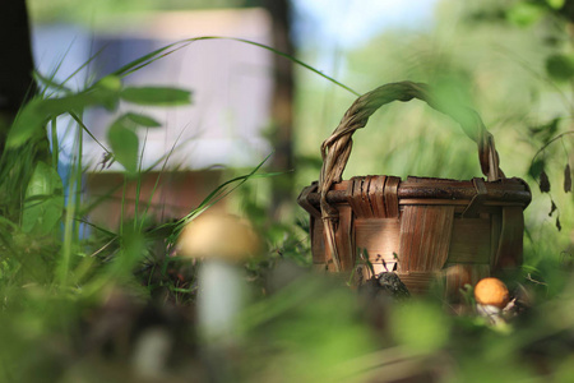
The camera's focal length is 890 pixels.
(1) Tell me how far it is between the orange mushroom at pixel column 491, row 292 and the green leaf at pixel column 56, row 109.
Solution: about 18.1 inches
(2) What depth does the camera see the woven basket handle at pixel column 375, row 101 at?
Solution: about 39.6 inches
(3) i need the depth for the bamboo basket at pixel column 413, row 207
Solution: about 37.8 inches
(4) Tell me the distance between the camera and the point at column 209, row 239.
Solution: about 34.4 inches
